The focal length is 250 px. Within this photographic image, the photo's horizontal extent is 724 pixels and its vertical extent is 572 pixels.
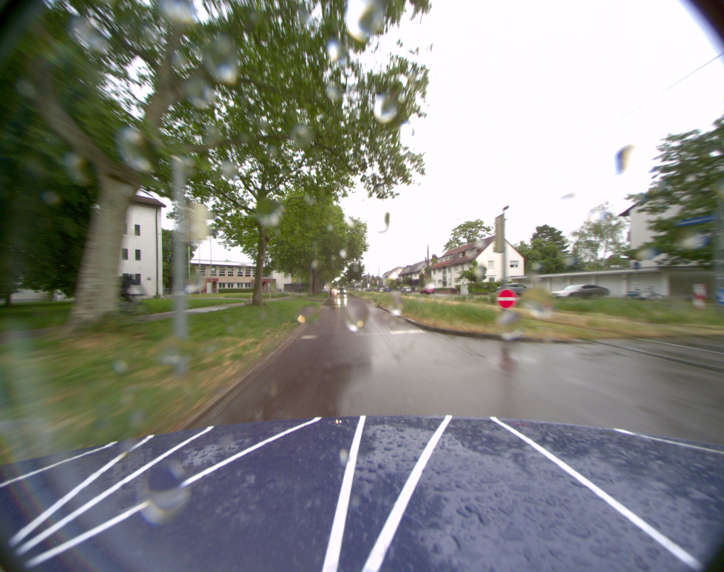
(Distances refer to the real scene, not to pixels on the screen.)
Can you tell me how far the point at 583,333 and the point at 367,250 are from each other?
3960cm

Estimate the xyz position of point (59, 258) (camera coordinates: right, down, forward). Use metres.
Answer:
(-13.60, -1.36, 11.36)

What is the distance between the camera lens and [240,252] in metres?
36.0

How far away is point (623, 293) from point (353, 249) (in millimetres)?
30074

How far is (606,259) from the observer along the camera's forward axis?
39.4 m

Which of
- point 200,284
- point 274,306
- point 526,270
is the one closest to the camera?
point 274,306

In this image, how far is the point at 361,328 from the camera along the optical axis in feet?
32.9

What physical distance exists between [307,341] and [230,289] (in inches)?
2546

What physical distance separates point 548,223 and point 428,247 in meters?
51.2

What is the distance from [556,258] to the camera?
67.1 metres

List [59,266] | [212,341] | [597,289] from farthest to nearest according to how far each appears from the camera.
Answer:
[597,289] → [59,266] → [212,341]

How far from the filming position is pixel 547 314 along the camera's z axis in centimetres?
1300

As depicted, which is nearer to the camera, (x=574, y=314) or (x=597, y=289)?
(x=574, y=314)

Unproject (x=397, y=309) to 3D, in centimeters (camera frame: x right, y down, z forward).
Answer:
(197, 122, 1477)

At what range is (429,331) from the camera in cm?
849

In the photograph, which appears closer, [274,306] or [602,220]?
[274,306]

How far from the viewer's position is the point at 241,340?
23.9 feet

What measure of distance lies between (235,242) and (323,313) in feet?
36.5

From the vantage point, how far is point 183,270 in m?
55.2

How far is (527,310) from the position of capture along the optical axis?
50.8ft

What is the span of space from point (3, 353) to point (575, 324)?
50.4 feet

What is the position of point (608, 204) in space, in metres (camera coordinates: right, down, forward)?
(37.81, -13.04, 39.27)

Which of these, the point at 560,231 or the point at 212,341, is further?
the point at 560,231
